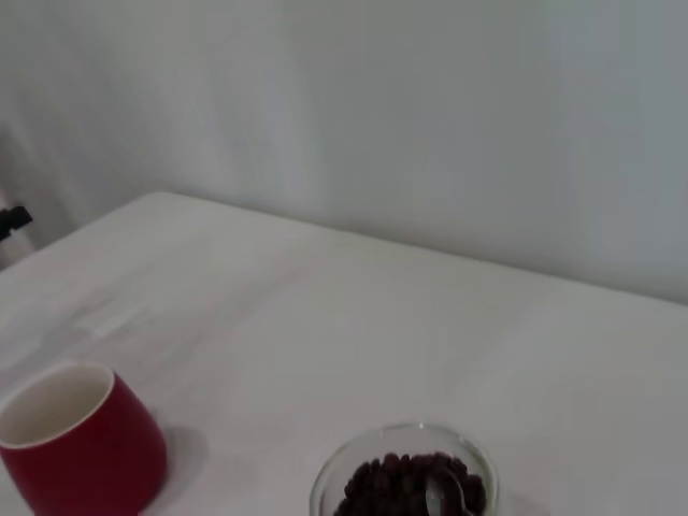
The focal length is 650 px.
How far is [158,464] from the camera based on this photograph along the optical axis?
44.4cm

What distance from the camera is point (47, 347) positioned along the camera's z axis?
26.14 inches

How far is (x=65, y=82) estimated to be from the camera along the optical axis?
1.035 m

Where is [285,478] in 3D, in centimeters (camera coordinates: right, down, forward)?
(-4.3, 14.2, 42.3)

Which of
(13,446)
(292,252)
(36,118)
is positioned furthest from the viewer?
(36,118)

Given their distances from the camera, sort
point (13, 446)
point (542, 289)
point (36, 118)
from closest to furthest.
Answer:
point (13, 446) < point (542, 289) < point (36, 118)

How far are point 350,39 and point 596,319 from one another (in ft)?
0.997

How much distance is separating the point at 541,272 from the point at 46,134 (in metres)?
1.022

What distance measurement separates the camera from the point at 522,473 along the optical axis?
375 mm

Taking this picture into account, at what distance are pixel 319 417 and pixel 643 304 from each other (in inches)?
9.63

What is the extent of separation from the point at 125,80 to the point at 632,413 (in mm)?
765

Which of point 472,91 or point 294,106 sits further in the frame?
point 294,106

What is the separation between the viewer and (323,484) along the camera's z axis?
31.7 cm

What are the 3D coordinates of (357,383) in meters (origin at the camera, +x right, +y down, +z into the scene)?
(0.004, 0.092, 0.483)

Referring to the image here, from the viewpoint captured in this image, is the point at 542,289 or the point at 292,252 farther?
the point at 292,252

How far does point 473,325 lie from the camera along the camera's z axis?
0.503 m

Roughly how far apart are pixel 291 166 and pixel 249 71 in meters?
0.108

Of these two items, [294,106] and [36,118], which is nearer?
[294,106]

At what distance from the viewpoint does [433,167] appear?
571mm

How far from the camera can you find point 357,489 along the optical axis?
1.052ft

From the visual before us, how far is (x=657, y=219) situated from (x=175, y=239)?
0.562 meters

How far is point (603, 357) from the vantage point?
43.6 centimetres

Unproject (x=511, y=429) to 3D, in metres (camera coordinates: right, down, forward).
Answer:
(0.099, 0.105, 0.405)
